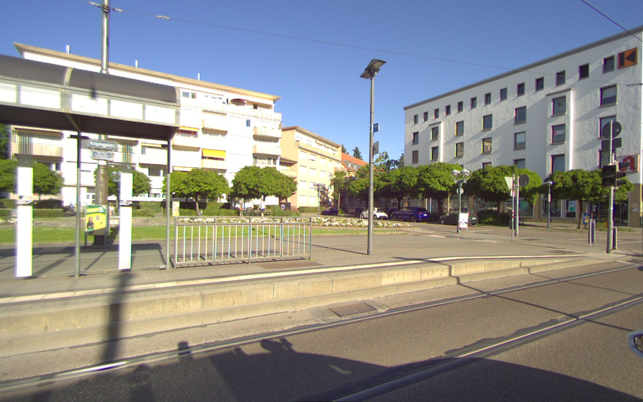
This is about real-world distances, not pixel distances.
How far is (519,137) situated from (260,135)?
36320 millimetres

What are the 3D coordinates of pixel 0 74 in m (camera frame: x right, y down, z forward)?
(-3.72, -1.42, 3.80)

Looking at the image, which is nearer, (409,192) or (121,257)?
(121,257)

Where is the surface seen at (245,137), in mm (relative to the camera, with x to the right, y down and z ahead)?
(-12295, -9833, 51531)

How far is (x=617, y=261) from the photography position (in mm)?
9610

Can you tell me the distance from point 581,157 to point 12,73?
4309 centimetres

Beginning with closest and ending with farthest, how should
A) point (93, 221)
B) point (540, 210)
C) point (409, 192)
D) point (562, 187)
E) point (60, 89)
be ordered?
point (60, 89), point (93, 221), point (562, 187), point (540, 210), point (409, 192)

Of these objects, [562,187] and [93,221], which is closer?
[93,221]

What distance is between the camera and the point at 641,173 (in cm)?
3128

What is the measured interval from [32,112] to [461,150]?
4814 centimetres

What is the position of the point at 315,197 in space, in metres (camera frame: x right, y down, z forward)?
(-1.69, -1.23, 70.17)

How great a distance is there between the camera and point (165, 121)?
4.66 meters

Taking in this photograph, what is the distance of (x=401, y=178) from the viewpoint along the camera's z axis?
3779 cm

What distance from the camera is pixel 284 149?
63.6m

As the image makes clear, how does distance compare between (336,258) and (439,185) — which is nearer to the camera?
(336,258)

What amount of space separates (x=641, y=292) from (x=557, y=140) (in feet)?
120

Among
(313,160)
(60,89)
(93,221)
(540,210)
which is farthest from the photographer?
(313,160)

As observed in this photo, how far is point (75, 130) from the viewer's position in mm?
5197

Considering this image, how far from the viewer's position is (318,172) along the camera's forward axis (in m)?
71.3

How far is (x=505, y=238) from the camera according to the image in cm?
1595

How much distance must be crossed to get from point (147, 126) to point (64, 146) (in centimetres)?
4459

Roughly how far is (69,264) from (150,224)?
10792 millimetres

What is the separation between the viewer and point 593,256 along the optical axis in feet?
32.2
